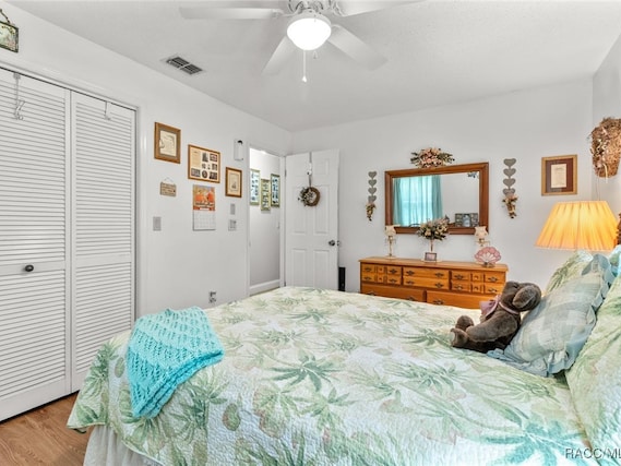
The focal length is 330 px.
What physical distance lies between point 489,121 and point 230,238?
2.99m

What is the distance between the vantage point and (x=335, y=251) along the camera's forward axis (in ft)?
13.8

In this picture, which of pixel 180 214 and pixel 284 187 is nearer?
pixel 180 214

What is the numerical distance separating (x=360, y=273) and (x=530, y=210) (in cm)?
177

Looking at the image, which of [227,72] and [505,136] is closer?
[227,72]

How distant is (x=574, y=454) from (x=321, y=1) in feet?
6.49

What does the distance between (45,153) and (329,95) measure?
246 cm

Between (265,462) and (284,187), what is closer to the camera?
(265,462)

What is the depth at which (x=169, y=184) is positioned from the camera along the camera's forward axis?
298 cm

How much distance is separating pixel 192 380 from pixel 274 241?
16.2 feet

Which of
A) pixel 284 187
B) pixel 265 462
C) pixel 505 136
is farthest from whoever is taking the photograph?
pixel 284 187

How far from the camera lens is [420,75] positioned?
2938 millimetres

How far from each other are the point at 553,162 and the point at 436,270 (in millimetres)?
1475

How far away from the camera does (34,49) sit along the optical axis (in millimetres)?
2062

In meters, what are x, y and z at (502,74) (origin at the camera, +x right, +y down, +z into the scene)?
(1.66, -1.38, 2.95)

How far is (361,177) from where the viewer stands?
419 centimetres

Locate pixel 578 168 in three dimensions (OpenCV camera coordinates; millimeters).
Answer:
(2433, -585, 3121)

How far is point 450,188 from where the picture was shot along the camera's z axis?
367 cm

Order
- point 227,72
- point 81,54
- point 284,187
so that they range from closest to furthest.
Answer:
point 81,54 → point 227,72 → point 284,187

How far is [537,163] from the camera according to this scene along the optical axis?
10.8 ft

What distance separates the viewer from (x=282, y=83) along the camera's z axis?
3061 mm

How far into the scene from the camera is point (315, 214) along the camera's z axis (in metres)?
4.36

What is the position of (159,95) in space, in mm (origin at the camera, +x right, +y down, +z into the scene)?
(-1344, -1224, 2885)
